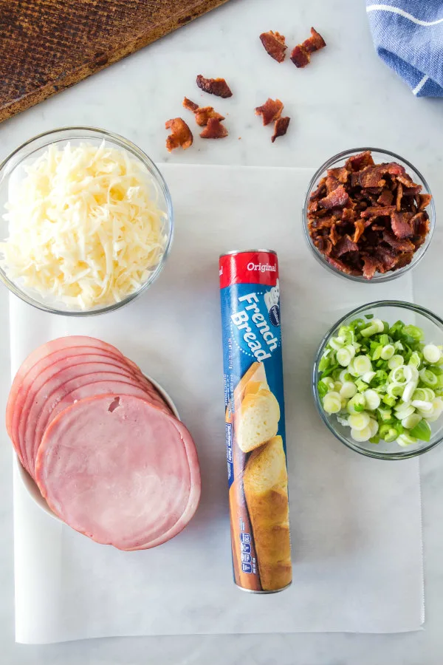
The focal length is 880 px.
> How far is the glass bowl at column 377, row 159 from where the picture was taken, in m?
0.724 m
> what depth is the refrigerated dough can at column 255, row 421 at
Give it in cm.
66.2 cm
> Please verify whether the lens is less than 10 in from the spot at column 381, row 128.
No
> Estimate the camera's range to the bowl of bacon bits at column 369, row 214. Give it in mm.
664 mm
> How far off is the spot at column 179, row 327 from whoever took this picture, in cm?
71.4 cm
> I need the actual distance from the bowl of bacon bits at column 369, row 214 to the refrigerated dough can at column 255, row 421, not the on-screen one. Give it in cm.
17.7 cm
